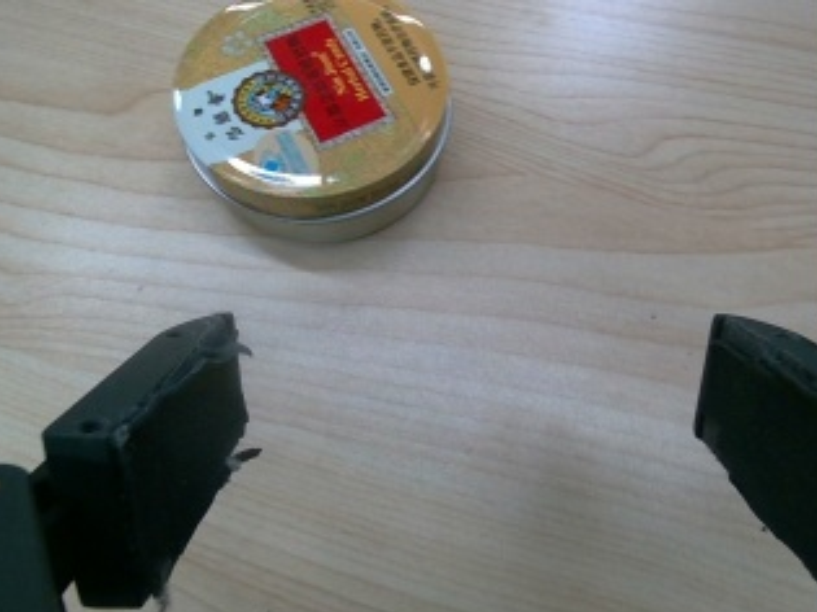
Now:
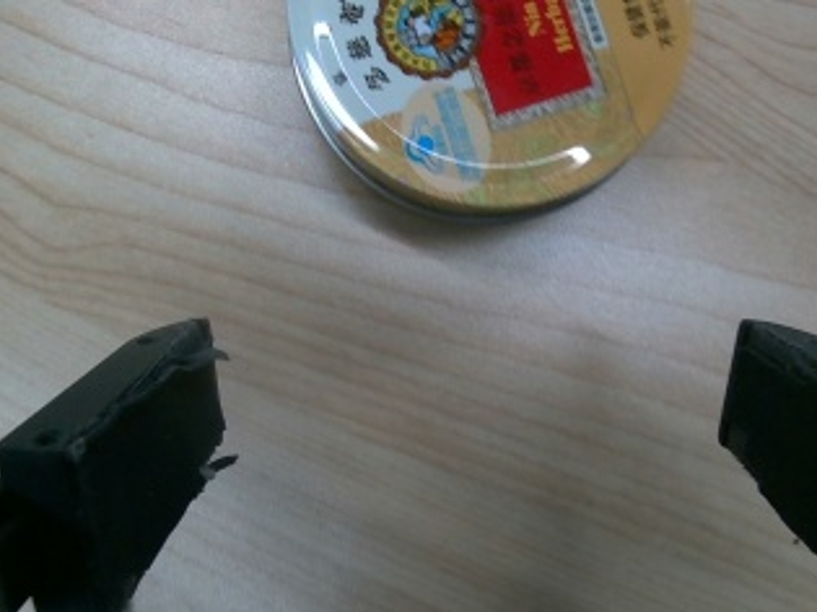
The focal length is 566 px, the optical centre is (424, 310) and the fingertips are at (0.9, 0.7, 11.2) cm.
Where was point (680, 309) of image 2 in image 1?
[523, 281]
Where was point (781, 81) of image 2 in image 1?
[554, 119]
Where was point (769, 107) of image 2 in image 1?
[549, 136]
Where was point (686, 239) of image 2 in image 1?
[511, 230]
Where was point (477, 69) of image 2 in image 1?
[304, 118]
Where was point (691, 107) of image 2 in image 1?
[490, 143]
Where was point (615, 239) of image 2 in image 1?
[455, 237]
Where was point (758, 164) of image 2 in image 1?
[552, 172]
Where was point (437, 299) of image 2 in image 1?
[320, 301]
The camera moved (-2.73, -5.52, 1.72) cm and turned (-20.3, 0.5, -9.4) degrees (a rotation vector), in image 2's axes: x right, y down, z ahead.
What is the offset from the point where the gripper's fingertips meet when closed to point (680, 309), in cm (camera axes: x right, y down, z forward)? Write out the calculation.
Same point in image 1: (523, 281)
Lens distortion: small
Without the rotation = (523, 281) rotated by (20.3, -0.5, 9.4) degrees = (547, 87)
Parallax in y = 87 - 309 = -222 px
Pixels from centre = 87 - 310 = -223 px
Depth = (focal length * move down - pixels from centre * move ahead) / parallax = (566 * (-5.52) - (-223) * 1.72) / (-222) = (-3124.32 - (-383.56)) / (-222) = -2740.76 / (-222) = 12.3 cm
Right of the camera = (x - centre x) * depth / focal length = (680 - 424) * 12.3 / 566 = 5.6 cm
Down from the camera = (y - centre y) * depth / focal length = (309 - 310) * 12.3 / 566 = 0.0 cm
Offset = (right, down, depth) - fingertips = (5.6, 0.0, 12.3) - (0.9, 0.7, 11.2) = (4.7, -0.7, 1.1) cm
Between the fingers? maybe
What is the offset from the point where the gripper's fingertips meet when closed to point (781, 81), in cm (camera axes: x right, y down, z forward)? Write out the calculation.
Same point in image 1: (554, 119)
Lens distortion: small
Without the rotation = (554, 119) rotated by (20.3, -0.5, 9.4) degrees = (629, -114)
Parallax in y = -114 - 81 = -195 px
Pixels from centre = -114 - 310 = -424 px
Depth = (focal length * move down - pixels from centre * move ahead) / parallax = (566 * (-5.52) - (-424) * 1.72) / (-195) = (-3124.32 - (-729.28)) / (-195) = -2395.04 / (-195) = 12.3 cm
Right of the camera = (x - centre x) * depth / focal length = (781 - 424) * 12.3 / 566 = 7.8 cm
Down from the camera = (y - centre y) * depth / focal length = (81 - 310) * 12.3 / 566 = -5.0 cm
Offset = (right, down, depth) - fingertips = (7.8, -5.0, 12.3) - (0.9, 0.7, 11.2) = (6.9, -5.7, 1.1) cm
Between the fingers? no
